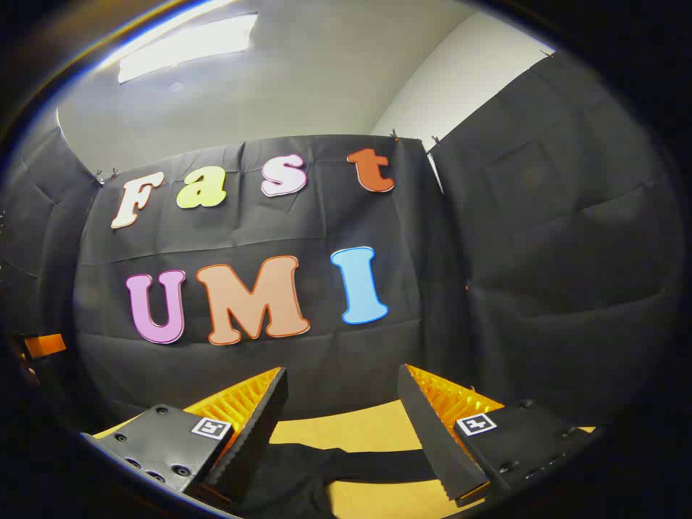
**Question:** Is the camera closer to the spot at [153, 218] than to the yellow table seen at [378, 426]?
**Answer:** No.

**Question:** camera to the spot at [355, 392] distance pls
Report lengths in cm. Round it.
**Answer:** ~67 cm.

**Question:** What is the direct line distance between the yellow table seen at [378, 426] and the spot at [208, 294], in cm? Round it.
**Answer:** ~70 cm.

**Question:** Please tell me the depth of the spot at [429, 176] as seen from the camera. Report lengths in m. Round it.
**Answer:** ~1.16 m.

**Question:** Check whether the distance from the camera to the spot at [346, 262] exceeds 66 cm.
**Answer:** Yes.

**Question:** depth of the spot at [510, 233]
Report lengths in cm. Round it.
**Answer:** ~82 cm.

